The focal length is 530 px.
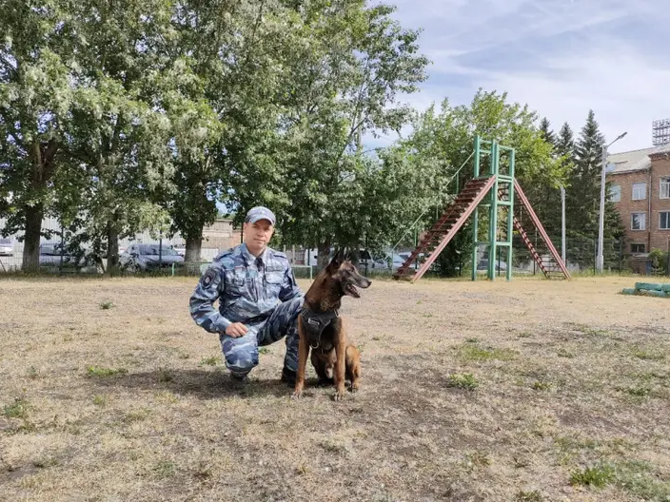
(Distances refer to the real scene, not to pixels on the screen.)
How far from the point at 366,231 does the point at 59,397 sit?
2006 cm

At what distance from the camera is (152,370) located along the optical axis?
5.37 m

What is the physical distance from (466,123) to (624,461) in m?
31.5

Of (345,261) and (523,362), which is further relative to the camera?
(523,362)

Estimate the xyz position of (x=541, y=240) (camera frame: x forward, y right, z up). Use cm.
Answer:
(3756, 1463, 78)

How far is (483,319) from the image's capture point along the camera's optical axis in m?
9.78

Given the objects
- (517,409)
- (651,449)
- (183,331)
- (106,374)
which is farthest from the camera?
(183,331)

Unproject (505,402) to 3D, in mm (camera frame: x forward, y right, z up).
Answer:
(4352, 1405, -1248)

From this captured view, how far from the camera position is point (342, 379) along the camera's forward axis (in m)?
4.36

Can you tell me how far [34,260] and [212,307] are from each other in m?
18.7

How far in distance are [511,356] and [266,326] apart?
316cm

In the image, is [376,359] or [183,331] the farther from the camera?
[183,331]

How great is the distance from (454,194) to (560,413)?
84.2ft

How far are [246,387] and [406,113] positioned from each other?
73.2 feet

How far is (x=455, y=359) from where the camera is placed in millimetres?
6027

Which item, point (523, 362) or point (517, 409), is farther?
point (523, 362)

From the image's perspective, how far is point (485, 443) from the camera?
11.3ft

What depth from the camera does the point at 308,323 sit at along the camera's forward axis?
13.4 ft

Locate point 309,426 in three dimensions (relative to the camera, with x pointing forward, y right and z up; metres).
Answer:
(3.67, -0.17, -1.22)

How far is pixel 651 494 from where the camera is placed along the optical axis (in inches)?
106

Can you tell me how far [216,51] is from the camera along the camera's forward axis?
19.7 metres

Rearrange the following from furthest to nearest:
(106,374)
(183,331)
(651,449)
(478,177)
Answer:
(478,177) > (183,331) > (106,374) > (651,449)

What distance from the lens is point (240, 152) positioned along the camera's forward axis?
2042 centimetres
